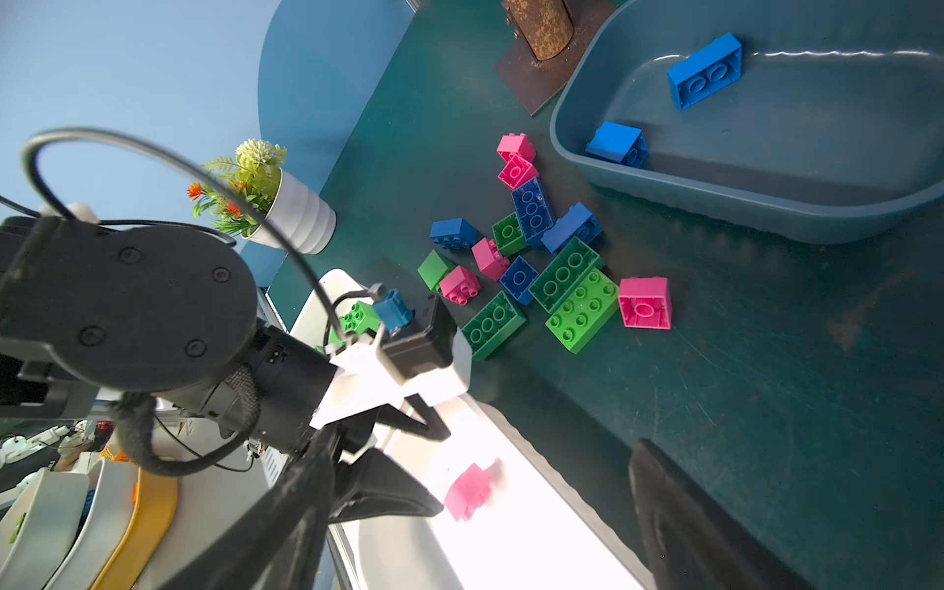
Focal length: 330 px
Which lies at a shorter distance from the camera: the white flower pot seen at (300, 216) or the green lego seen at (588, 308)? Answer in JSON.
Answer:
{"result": "green lego"}
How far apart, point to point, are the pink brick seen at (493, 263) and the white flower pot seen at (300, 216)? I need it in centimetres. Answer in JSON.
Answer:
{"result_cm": 39.6}
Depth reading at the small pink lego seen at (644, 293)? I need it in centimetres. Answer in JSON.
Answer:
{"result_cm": 23.9}
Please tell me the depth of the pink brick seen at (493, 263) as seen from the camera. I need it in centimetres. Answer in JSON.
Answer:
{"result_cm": 33.7}
